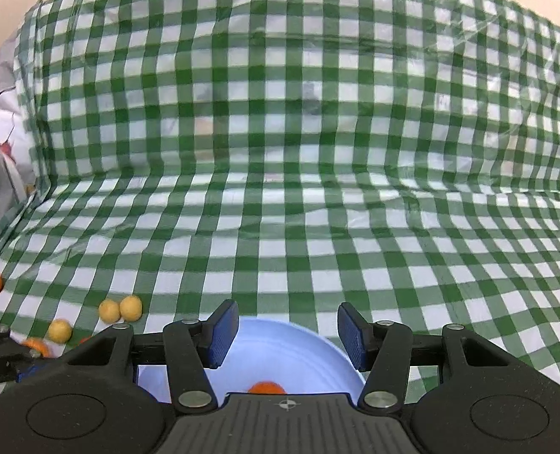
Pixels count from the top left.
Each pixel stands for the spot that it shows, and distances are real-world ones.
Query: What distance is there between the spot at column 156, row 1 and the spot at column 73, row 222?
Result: around 401 millimeters
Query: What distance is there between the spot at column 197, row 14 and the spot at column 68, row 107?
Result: around 291 millimeters
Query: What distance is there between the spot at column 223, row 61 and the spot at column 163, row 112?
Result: around 136 millimeters
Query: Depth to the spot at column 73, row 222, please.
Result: around 428 millimeters
